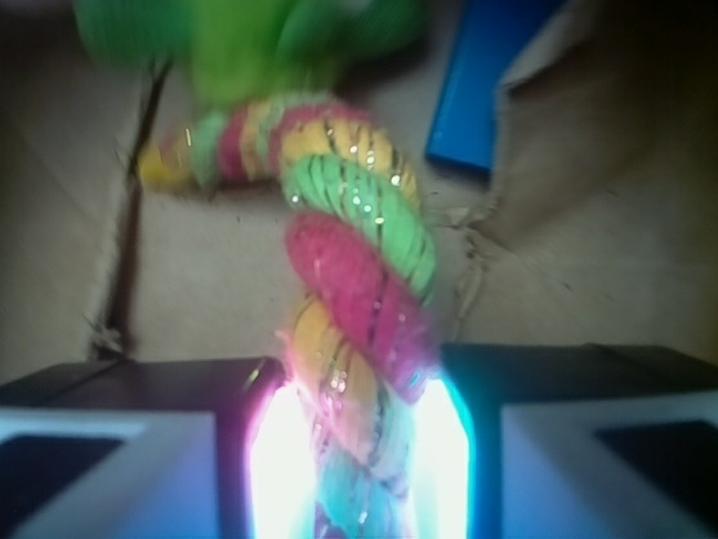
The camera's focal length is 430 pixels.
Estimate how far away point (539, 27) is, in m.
0.10
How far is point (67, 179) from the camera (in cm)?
13.0
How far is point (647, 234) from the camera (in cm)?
11.0
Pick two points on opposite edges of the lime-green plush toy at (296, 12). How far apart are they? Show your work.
Physical size ≈ 7.9 cm
Endpoints: (76, 12), (426, 12)
Size in pixels = 426 − 76 = 350 px
